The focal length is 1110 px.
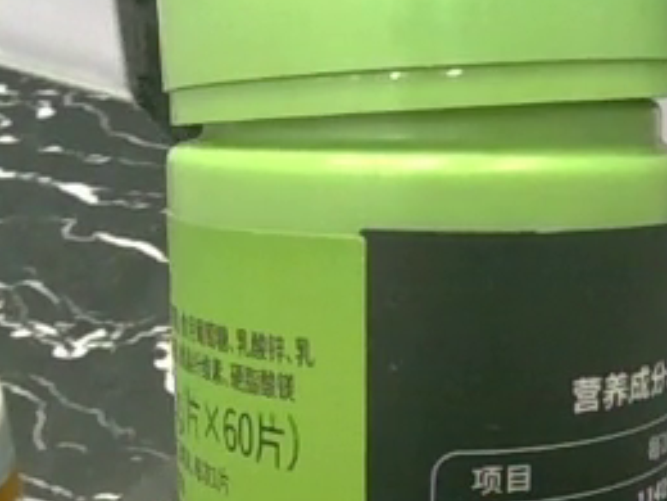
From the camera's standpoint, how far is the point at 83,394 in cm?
61.7

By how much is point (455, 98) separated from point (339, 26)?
10 mm

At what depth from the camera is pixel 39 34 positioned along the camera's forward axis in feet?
3.018

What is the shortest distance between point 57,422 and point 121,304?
9.7cm

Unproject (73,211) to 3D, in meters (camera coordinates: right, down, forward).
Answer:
(-0.166, -0.023, 0.740)

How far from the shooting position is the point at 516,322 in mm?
86

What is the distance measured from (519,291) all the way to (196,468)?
3.5cm

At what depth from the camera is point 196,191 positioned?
0.312ft

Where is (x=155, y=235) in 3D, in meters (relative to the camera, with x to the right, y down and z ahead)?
(-0.112, -0.009, 0.729)

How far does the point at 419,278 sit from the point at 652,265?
2.2cm

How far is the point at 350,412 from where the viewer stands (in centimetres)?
8.8

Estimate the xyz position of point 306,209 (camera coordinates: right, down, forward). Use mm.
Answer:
(-2, -3, 87)

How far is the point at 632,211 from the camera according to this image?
0.089 metres

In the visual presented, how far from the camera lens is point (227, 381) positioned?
0.312 ft

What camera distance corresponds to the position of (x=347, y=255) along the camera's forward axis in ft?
0.283

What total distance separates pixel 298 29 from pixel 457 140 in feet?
0.048

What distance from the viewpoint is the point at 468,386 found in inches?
3.39
